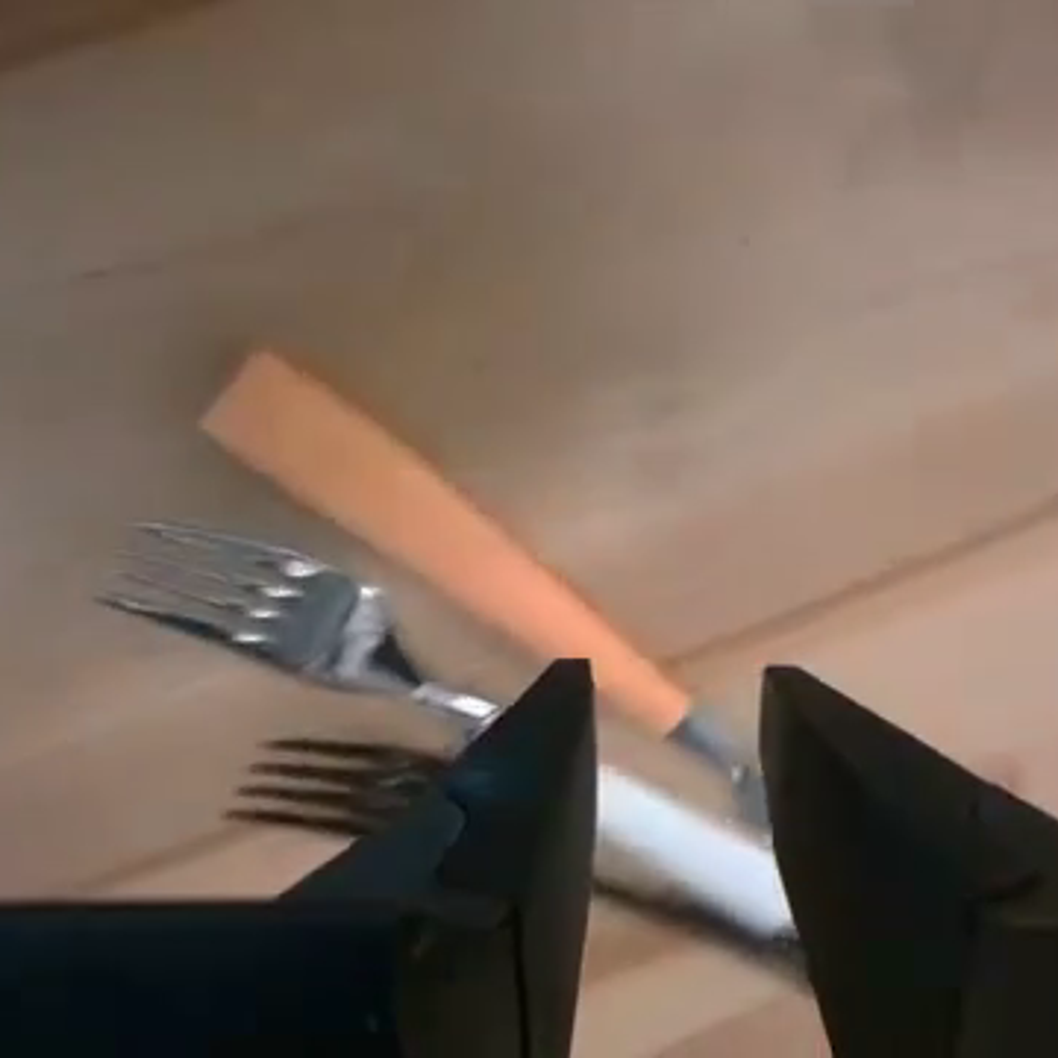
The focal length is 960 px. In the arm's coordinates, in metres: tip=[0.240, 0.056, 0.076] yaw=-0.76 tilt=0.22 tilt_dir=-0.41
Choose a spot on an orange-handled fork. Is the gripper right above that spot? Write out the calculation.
Orange-handled fork: at (430, 530)
Going straight down, the gripper lands at: (555, 520)
Offset right in the image ≈ -0.025 m
Offset up in the image ≈ 0.001 m
Image right, in the arm's axes = (cos(yaw), sin(yaw)) = (cos(-0.76), sin(-0.76)) = (0.725, -0.689)
Image up, in the arm's axes = (-sin(yaw), cos(yaw)) = (0.689, 0.725)
Move = offset right · image right + offset up · image up = -0.025 · (0.725, -0.689) + 0.001 · (0.689, 0.725) = (-0.017, 0.018) m
Target = tip + move = (0.240, 0.056) + (-0.017, 0.018) = (0.223, 0.074) m
Length of the move = √((-0.017)² + 0.018²) = 0.025 m
Lined up (within 0.02 m)? 0.025 ≥ 0.02, so no
